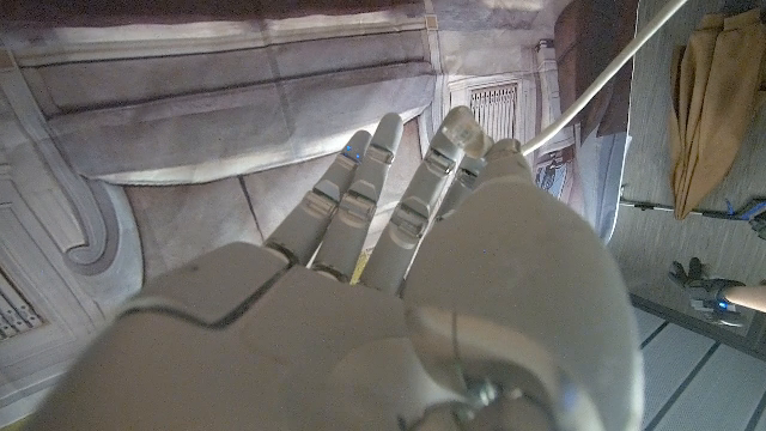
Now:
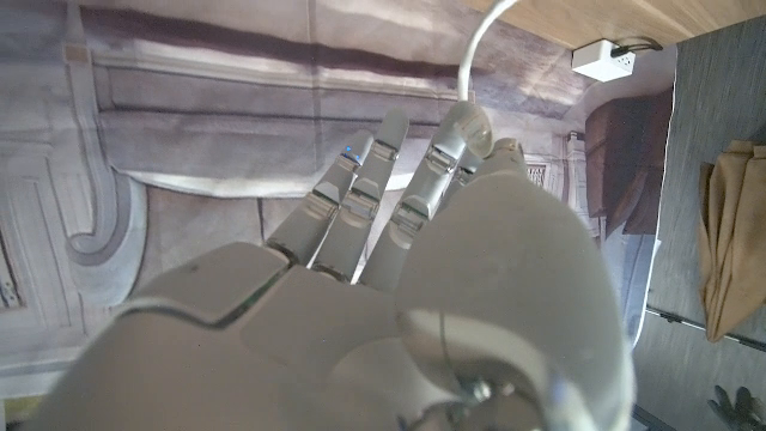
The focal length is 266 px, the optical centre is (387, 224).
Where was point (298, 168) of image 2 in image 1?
[271, 136]
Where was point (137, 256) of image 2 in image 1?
[137, 256]
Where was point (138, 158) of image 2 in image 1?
[105, 160]
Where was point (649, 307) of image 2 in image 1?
[624, 200]
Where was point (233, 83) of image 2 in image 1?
[179, 57]
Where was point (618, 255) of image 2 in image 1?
[592, 159]
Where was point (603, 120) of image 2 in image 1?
[572, 20]
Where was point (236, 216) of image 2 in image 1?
[221, 197]
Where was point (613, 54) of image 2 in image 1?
out of view
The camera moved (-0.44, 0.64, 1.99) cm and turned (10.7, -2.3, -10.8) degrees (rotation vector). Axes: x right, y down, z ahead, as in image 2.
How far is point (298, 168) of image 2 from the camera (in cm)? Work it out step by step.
Match in image 1: (271, 136)
Lens distortion: small
With the camera's turn undone = (271, 136) rotated by (-10.7, 2.3, 10.8) degrees = (301, 171)
Parallax in x = 301 - 298 = 3 px, too small to triangulate
Depth by eye: about 44.3 cm
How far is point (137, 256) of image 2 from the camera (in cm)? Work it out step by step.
Match in image 1: (137, 256)
Lens distortion: small
With the camera's turn undone = (137, 256) rotated by (-10.7, 2.3, 10.8) degrees = (145, 259)
Parallax in x = 145 - 137 = 8 px, too small to triangulate
Depth by eye: about 39.9 cm
